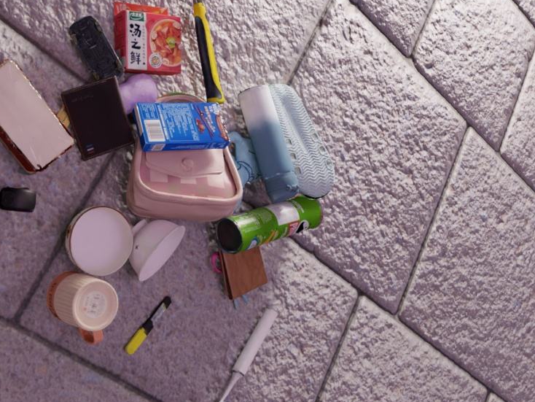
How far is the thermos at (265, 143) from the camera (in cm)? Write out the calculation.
Edges: (251, 87), (285, 200)
Real span across the view: about 22.3 cm
Span in pixels = sqrt((285 - 251)^2 + (200 - 87)^2) = 118 px
Focal length: about 670 px
Distance from the camera = focal length * real span / span in pixels = 670 * 22.3 / 118 = 126.6 cm
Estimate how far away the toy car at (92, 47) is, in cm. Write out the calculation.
Edges: (78, 19), (110, 77)
Real span across the view: about 11.1 cm
Span in pixels = sqrt((110 - 78)^2 + (77 - 19)^2) = 66 px
Distance from the camera = focal length * real span / span in pixels = 670 * 11.1 / 66 = 112.7 cm
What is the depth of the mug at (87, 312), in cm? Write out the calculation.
Edges: (49, 284), (112, 321)
Real span across the view: about 11.5 cm
Span in pixels = sqrt((112 - 49)^2 + (321 - 284)^2) = 73 px
Distance from the camera = focal length * real span / span in pixels = 670 * 11.5 / 73 = 105.5 cm
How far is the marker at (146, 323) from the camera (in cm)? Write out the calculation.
Edges: (170, 297), (126, 353)
Real span across the view: about 12.5 cm
Span in pixels = sqrt((170 - 126)^2 + (353 - 297)^2) = 71 px
Distance from the camera = focal length * real span / span in pixels = 670 * 12.5 / 71 = 118.0 cm
